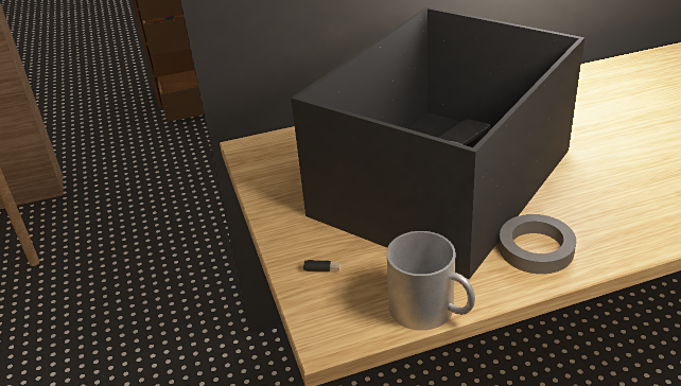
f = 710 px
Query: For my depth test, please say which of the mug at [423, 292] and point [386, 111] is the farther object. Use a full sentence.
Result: Seen from the camera, of the mug at [423, 292] and point [386, 111] the further one is point [386, 111].
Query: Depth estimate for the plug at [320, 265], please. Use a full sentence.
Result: From the viewpoint of this photo, the plug at [320, 265] is 105.1 cm away.
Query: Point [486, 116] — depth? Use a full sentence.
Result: As far as I can tell, point [486, 116] is 133.8 cm from the camera.
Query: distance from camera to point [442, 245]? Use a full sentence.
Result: Seen from the camera, point [442, 245] lies at a depth of 95.6 cm.
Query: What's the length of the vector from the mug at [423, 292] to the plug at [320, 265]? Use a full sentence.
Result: The plug at [320, 265] lies at a distance from the mug at [423, 292] of about 19.8 cm.
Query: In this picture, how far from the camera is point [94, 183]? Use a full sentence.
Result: The camera sees point [94, 183] at a depth of 244.7 cm.
